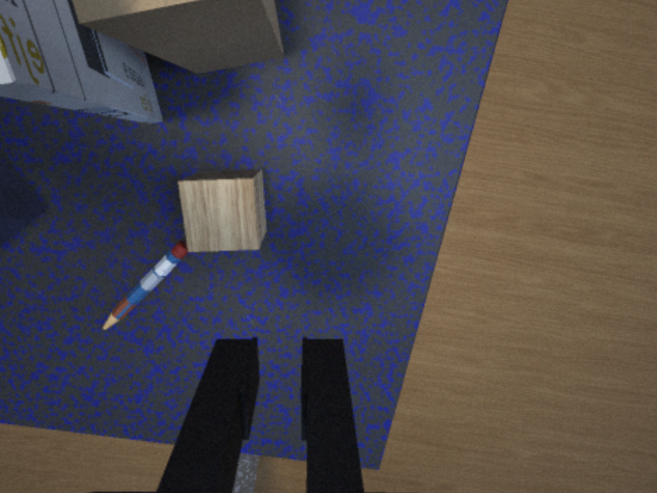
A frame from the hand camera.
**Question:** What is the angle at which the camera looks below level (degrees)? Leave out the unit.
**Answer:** 71

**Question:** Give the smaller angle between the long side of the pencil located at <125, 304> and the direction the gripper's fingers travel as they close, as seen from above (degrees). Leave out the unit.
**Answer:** 44

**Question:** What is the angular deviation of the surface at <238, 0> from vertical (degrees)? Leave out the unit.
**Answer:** 0

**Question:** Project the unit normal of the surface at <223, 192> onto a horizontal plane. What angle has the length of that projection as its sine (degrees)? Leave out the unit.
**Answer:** 0

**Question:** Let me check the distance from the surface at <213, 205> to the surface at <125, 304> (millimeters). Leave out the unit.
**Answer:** 121

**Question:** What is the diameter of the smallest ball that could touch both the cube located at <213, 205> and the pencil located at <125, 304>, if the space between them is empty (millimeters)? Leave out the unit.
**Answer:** 16

